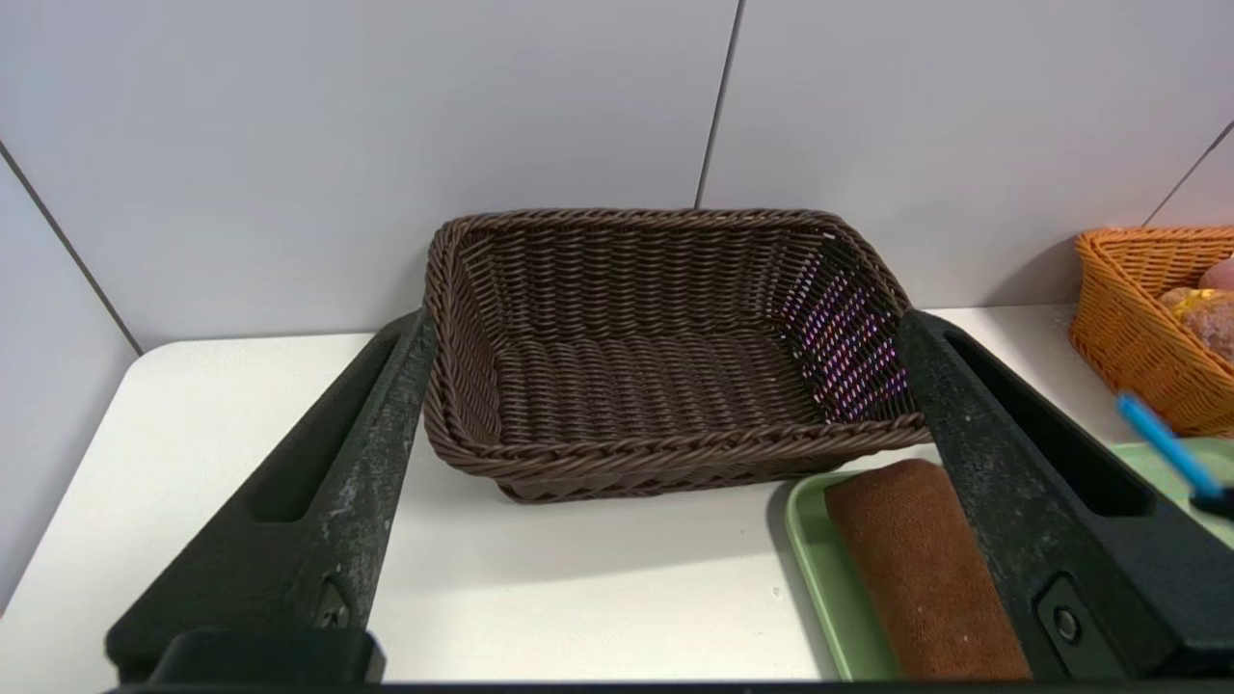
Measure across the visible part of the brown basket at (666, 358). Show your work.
Real span ~ 18.7 cm
Opposite edges: (663, 212), (680, 489)
Span in pixels = sqrt((680 - 663)**2 + (489 - 212)**2) = 278 px
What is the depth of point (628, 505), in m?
0.39
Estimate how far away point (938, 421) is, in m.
0.10
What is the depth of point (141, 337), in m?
0.45
